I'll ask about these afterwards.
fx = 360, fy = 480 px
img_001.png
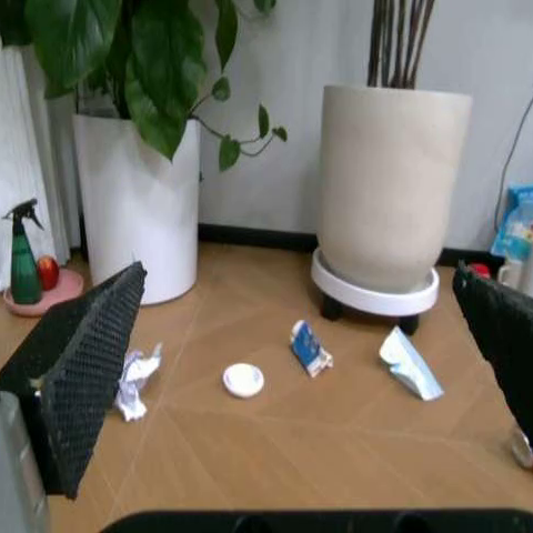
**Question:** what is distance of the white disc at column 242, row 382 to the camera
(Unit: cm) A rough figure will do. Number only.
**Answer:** 85

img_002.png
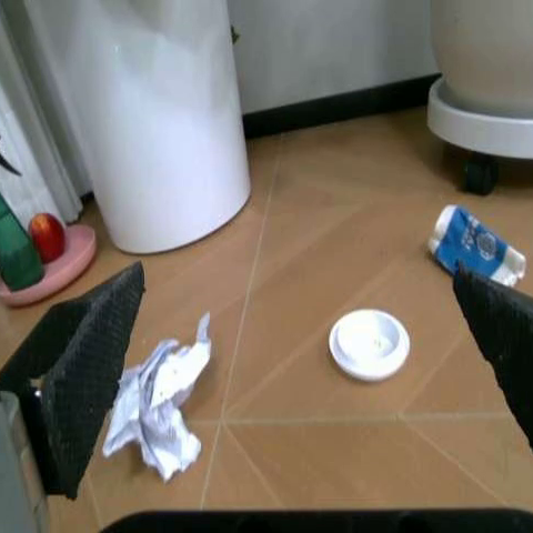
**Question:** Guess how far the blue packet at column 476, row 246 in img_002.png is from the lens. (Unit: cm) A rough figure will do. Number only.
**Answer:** 50

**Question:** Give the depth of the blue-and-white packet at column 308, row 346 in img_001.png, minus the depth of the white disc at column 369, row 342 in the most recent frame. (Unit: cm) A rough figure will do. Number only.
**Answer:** 46

